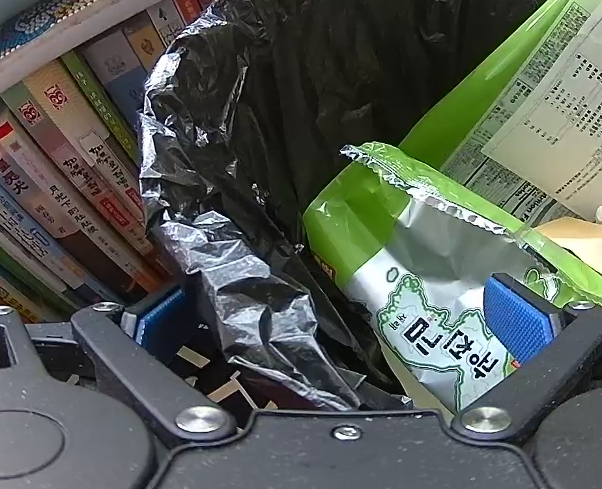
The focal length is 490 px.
Prompt: If you stretched a string from the spot at pixel (137, 105) straight to the spot at pixel (46, 130), how long would it be, in mm? No need to be exact. Reply in plain English.
Response: The vector from the spot at pixel (137, 105) to the spot at pixel (46, 130) has a length of 61 mm.

Prompt: Given 400 mm, is the spot at pixel (137, 105) nearer the camera than that? Return a boolean.
Response: true

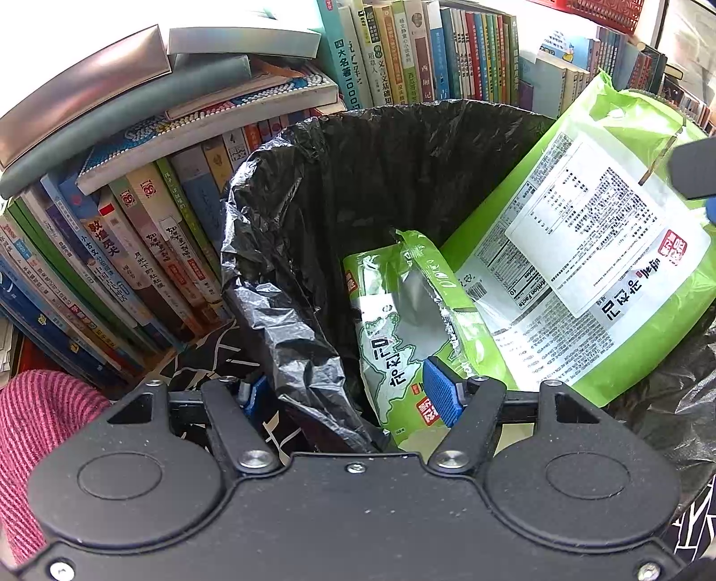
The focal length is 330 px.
Prompt: If you stretched a string from the spot at pixel (540, 256) straight to the spot at pixel (477, 262), how long would it be, in mm? No need to be exact. Reply in plain English.
Response: The vector from the spot at pixel (540, 256) to the spot at pixel (477, 262) has a length of 51 mm.

Prompt: Given 200 mm, is the spot at pixel (477, 262) nearer the camera than that? Return a boolean.
Response: false

